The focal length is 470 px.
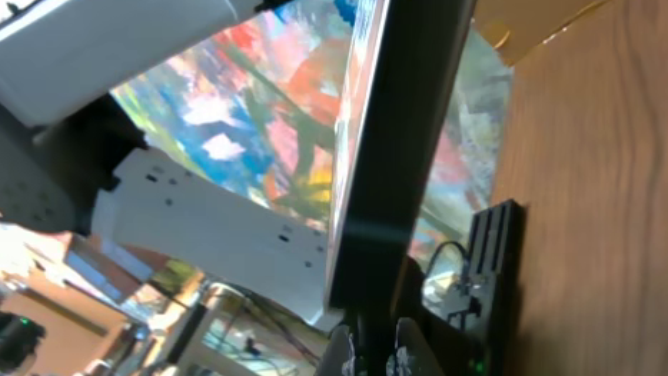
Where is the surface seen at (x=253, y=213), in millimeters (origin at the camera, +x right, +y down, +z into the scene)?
(-60, 20, 359)

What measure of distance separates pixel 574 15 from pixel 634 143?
13.22 inches

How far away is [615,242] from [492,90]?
0.52 meters

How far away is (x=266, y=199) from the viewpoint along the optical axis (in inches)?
56.45

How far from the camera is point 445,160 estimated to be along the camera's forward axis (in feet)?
3.37

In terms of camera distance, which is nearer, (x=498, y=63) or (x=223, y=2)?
(x=223, y=2)

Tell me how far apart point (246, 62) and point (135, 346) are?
1625mm

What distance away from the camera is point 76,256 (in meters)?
2.12

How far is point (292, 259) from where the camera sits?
1.146 feet

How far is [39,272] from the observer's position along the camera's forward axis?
3200 mm

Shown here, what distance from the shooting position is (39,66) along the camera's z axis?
265 mm

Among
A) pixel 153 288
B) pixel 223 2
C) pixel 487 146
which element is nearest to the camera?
pixel 223 2

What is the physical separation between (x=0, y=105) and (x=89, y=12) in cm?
9.3

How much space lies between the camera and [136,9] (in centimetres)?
23.8

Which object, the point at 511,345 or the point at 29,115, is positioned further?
the point at 511,345

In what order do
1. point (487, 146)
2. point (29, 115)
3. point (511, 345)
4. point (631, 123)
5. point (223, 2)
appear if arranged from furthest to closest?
point (487, 146)
point (631, 123)
point (511, 345)
point (29, 115)
point (223, 2)

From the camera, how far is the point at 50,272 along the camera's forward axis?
10.212ft

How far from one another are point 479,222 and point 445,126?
0.45 metres

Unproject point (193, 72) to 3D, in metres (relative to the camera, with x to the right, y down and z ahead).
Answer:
(-0.332, -0.277, 1.130)

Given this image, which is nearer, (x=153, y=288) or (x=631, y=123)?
(x=631, y=123)

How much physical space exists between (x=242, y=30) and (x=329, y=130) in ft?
0.96

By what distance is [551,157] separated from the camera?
0.54 m

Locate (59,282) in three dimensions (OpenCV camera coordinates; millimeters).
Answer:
(-1828, 631, 3199)
